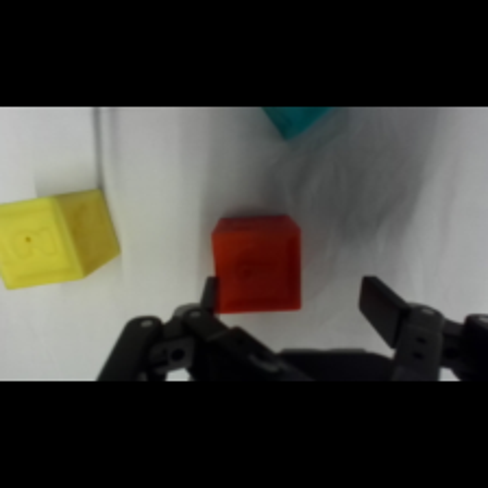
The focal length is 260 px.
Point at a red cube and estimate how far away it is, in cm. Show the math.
Position in the image: (258, 262)
Opposite edges: (214, 264), (299, 264)
Span in pixels = 299 - 214 = 85 px
Actual span ≈ 5.4 cm
Distance = focal length * actual span / span in pixels = 260 * 5.4 / 85 = 16.5 cm
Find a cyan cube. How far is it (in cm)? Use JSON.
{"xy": [299, 118], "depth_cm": 14.3}
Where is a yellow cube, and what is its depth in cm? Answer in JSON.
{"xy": [55, 240], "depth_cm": 16.9}
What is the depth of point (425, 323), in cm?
10.0
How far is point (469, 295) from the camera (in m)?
0.224
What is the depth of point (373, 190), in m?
0.203
